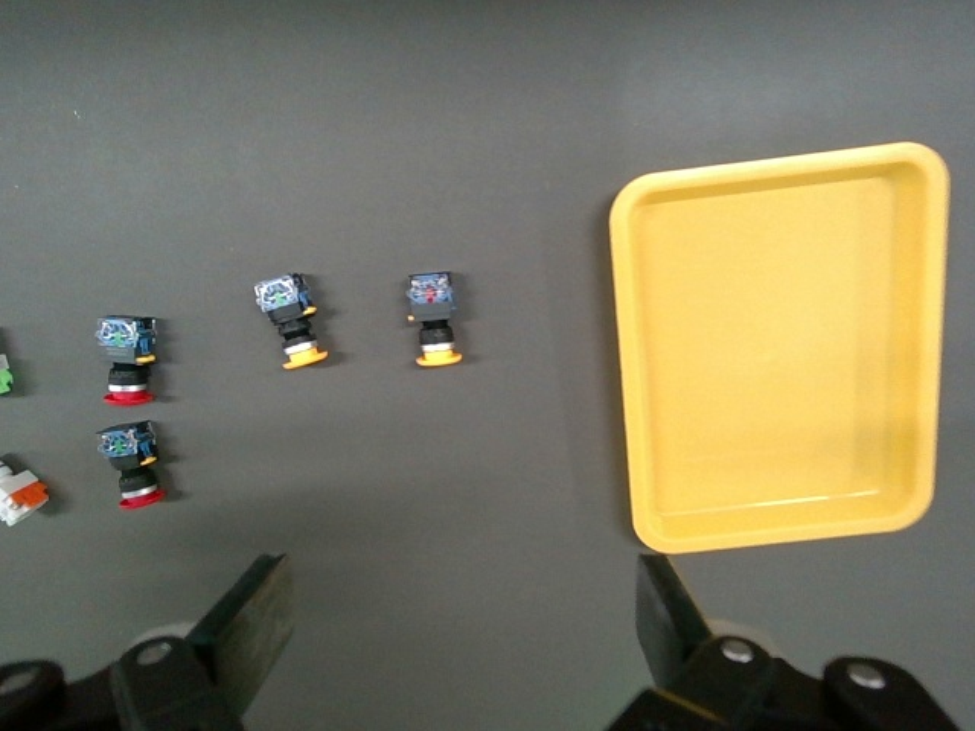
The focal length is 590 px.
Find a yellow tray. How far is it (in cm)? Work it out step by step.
Position in the image: (780, 282)
Endpoints: (775, 160), (804, 538)
Apparent size = √((804 - 775)² + (538 - 160)²) = 379 px
True size ≈ 33.5 cm
Depth = focal length × true size / apparent size = 590 × 33.5 / 379 = 52.2 cm
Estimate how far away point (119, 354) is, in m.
0.516
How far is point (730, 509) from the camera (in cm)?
55.5
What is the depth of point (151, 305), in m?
0.532
